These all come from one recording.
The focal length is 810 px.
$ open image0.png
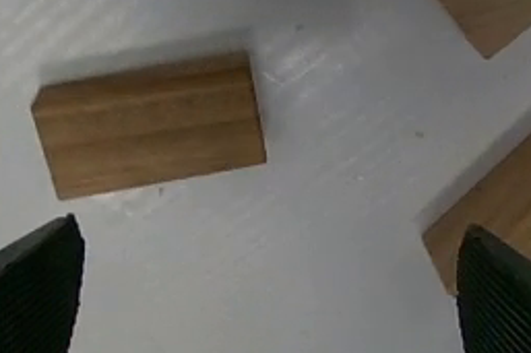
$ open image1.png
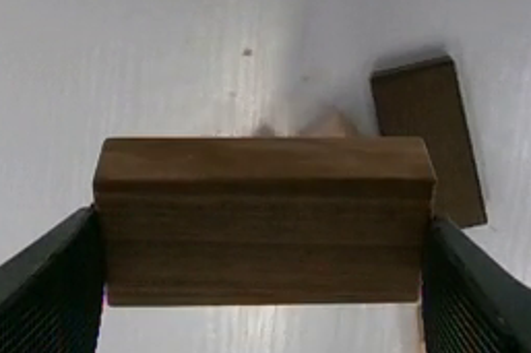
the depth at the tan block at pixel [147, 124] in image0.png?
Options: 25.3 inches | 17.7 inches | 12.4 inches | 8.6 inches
8.6 inches
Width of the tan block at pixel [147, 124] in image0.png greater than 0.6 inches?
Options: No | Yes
Yes
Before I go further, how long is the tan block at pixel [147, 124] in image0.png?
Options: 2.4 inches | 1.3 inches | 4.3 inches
2.4 inches
